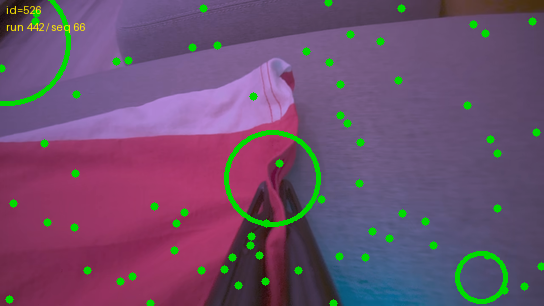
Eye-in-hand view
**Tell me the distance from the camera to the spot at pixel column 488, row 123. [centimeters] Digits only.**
9.9

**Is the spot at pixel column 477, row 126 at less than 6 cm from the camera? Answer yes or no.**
No

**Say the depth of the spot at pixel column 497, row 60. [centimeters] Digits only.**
12.1

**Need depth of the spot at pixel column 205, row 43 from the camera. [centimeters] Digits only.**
33.6

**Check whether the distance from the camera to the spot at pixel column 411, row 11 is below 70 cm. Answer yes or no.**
Yes

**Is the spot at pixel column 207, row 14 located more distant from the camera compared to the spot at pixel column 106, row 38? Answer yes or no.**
No

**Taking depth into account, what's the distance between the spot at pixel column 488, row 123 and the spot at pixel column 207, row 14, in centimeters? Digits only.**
36.7

